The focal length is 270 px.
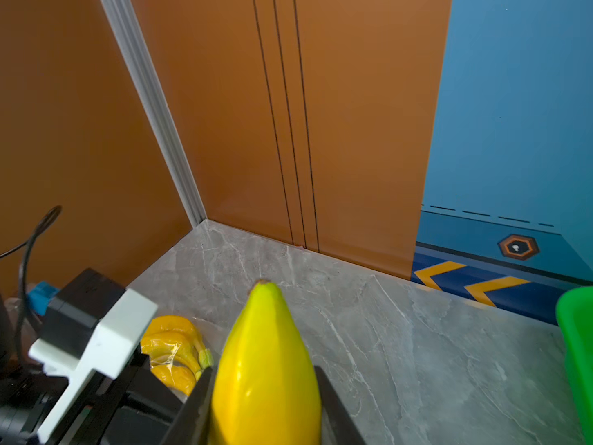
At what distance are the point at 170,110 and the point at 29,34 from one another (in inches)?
11.26

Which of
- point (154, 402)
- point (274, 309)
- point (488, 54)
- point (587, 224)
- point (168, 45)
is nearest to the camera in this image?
point (274, 309)

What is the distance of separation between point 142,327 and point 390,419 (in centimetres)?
38.5

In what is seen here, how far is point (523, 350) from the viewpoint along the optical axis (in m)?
0.45

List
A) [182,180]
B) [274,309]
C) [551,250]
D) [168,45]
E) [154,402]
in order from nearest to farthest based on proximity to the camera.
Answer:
[274,309], [154,402], [551,250], [168,45], [182,180]

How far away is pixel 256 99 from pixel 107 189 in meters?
0.41

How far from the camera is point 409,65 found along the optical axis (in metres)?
0.40

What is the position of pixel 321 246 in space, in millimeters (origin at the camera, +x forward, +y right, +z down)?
(681, 57, 54)

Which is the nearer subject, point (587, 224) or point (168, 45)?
point (587, 224)

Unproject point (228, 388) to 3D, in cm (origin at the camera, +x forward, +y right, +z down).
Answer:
(7.2, -1.9, 4.2)

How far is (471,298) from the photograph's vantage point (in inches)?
21.79

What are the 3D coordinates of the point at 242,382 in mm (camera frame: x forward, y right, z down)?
(72, -15, 40)

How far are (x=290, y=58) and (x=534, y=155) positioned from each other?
0.37 m

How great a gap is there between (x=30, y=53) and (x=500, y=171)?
2.643 ft

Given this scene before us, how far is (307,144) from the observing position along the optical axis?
54.5cm

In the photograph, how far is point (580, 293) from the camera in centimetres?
41.5

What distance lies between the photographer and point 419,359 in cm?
45.4

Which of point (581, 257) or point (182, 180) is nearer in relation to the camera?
point (581, 257)

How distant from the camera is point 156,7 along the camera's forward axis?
53.5 cm

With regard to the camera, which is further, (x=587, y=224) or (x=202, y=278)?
(x=202, y=278)

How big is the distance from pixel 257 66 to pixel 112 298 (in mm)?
477

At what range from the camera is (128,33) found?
0.58 meters

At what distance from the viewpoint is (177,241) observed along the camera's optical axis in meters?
0.82
